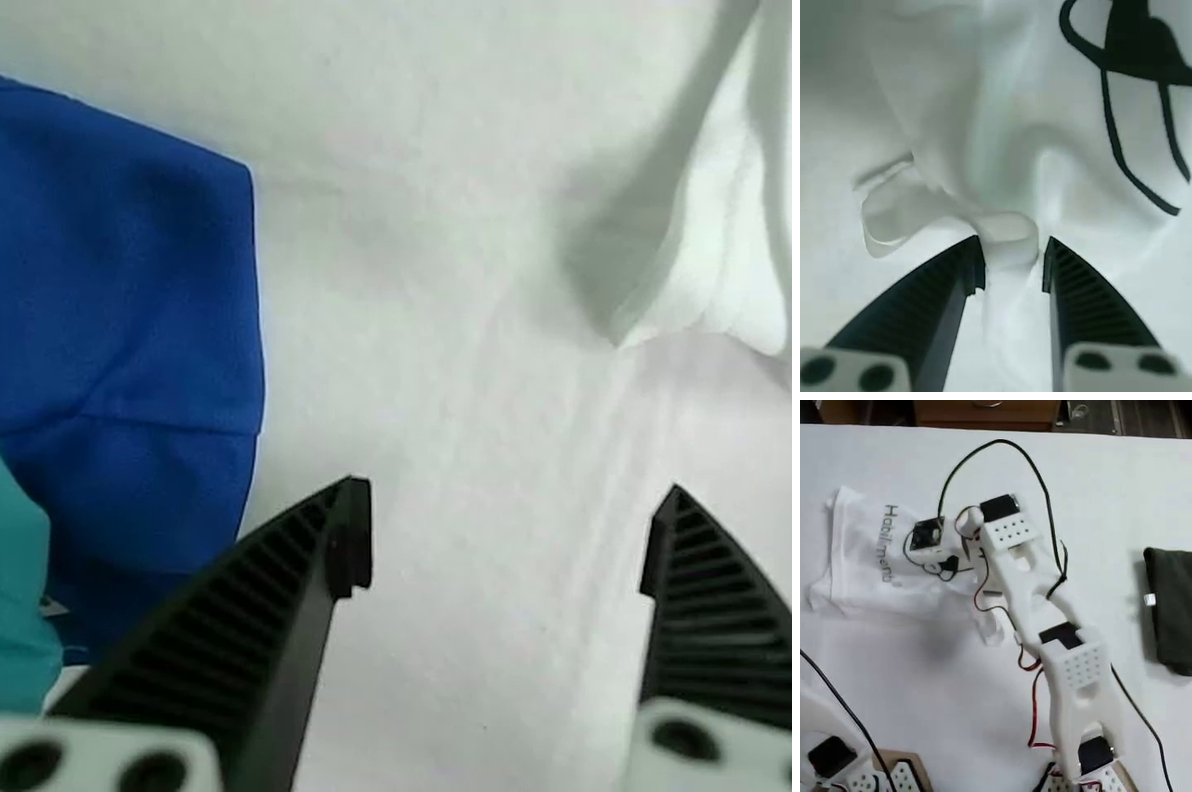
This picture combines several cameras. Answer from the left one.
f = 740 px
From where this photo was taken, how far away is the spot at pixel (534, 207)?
6.4 in.

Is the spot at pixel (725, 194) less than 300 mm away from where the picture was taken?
Yes.

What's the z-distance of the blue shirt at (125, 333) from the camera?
6.4 in.

